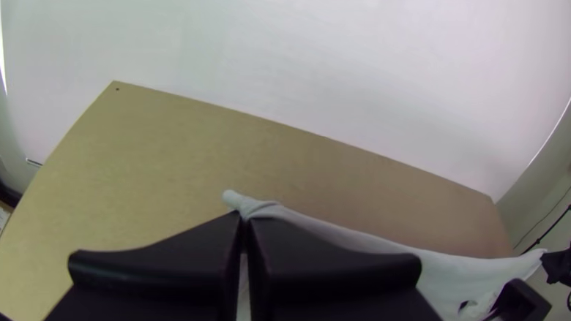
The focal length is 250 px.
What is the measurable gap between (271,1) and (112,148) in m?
0.328

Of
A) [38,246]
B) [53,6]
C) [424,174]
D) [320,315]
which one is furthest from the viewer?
[424,174]

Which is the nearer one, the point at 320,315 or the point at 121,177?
the point at 320,315

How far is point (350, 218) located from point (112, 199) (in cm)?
33.6

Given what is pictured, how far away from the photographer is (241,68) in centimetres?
41.5

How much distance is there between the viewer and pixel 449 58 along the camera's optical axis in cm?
41.5

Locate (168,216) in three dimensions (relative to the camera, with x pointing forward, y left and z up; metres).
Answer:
(0.270, 0.136, -0.067)

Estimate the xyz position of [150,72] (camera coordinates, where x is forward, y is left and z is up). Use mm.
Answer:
(395, 242, 162)

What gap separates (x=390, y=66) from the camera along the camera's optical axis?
42.8 centimetres

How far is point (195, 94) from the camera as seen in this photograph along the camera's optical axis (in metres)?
0.438

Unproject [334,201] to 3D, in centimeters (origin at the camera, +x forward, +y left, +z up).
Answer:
(39.5, -7.9, -6.5)

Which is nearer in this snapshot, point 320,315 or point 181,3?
point 320,315

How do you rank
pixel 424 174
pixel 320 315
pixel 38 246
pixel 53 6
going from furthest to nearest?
pixel 424 174
pixel 53 6
pixel 38 246
pixel 320 315

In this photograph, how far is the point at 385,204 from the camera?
44.2 cm

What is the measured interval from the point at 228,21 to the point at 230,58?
0.222 feet

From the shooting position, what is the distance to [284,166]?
1.330ft

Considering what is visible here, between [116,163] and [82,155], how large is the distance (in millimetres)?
56

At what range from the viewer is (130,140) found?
31.7 centimetres

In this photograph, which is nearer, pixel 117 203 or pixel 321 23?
pixel 117 203

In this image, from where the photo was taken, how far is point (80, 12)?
0.282m

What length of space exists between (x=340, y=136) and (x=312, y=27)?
238 mm

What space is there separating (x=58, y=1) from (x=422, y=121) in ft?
2.639

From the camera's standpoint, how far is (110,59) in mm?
362
